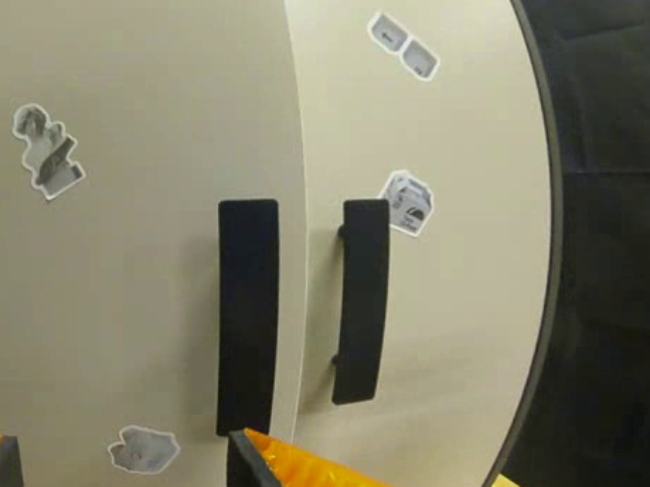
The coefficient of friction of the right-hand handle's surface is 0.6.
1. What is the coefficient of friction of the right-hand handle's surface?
It is 0.6.
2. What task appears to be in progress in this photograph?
The gripper appears to be approaching the handles in order to open a cabinet door.
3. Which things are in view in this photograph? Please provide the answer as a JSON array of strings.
["pale cabinet doors", "black handles", "grey stickers with white borders", "orange and black gripper parts", "dark fabric-like background"]
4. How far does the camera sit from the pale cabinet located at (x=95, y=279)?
23.2 cm
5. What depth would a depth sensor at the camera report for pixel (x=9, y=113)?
20.5 cm
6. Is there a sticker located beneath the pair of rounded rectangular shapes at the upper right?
Yes, there is a sticker beneath them, close to the right-hand handle.
